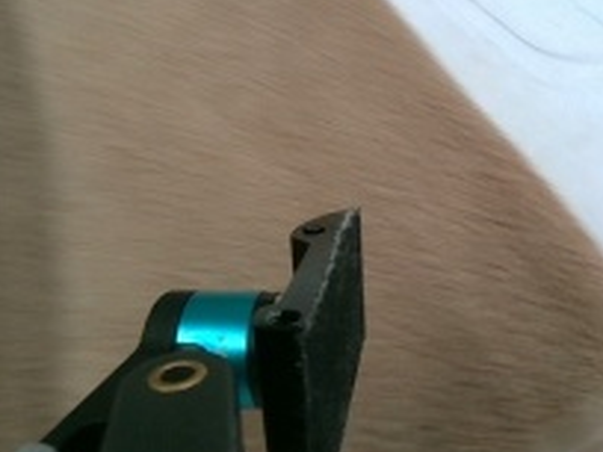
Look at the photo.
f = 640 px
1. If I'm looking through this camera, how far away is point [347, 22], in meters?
I'd estimate 0.215 meters.
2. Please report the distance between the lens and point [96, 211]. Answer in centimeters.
The depth is 19.3 centimeters.
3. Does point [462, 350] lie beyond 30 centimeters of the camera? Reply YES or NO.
NO.
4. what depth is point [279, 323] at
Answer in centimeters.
Roughly 7.5 centimeters from the viewpoint.
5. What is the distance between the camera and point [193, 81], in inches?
About 8.4 inches.
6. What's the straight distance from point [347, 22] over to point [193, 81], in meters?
roughly 0.053 meters
